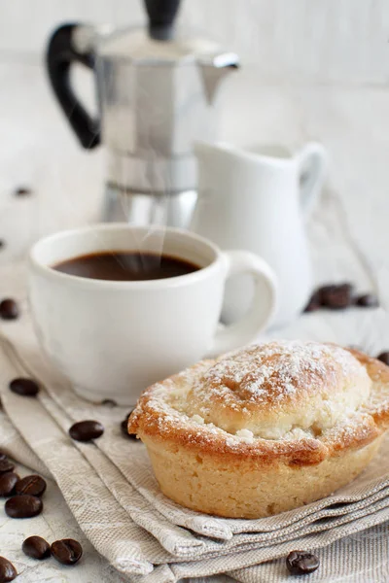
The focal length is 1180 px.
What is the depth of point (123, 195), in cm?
55.6
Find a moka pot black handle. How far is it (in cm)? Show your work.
Location: (63, 84)
Edge pixels: (57, 28), (87, 149)
Size in the image = sqrt((87 - 57)**2 + (149 - 28)**2) = 125 px
True size ~ 6.1 cm
Distance from the camera = focal length * true size / size in the image = 1180 * 6.1 / 125 = 57.6 cm
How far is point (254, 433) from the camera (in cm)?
36.2
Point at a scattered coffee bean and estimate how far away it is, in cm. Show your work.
Location: (23, 506)
Edge pixels: (4, 507), (42, 504)
Size in the image = sqrt((42 - 4)**2 + (507 - 504)**2) = 38 px
True size ~ 1.2 cm
Distance from the camera = focal length * true size / size in the image = 1180 * 1.2 / 38 = 37.3 cm
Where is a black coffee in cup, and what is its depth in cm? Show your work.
Location: (126, 266)
Edge pixels: (53, 266), (198, 266)
Size in the image = 198 - 53 = 145 px
True size ~ 5.4 cm
Distance from the camera = focal length * true size / size in the image = 1180 * 5.4 / 145 = 43.9 cm
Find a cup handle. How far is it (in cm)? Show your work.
Location: (257, 306)
Edge pixels: (236, 347), (259, 257)
Size in the image = sqrt((259 - 236)**2 + (347 - 257)**2) = 93 px
True size ~ 3.5 cm
Distance from the camera = focal length * true size / size in the image = 1180 * 3.5 / 93 = 44.4 cm
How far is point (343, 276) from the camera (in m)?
0.56
